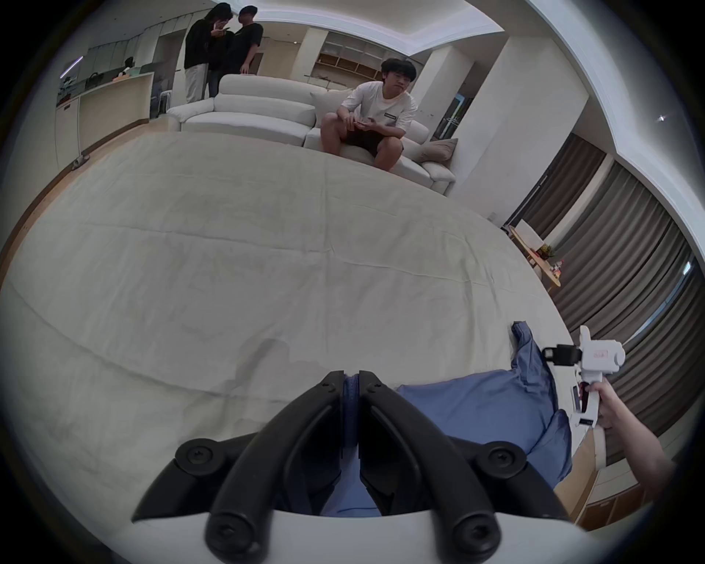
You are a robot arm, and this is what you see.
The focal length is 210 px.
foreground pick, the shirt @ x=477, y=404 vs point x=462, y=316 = shirt @ x=477, y=404
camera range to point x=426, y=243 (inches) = 19.2
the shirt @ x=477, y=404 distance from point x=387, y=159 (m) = 1.468
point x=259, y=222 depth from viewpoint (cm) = 32.5
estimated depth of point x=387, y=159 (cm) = 126.8
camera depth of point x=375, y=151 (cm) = 136.6
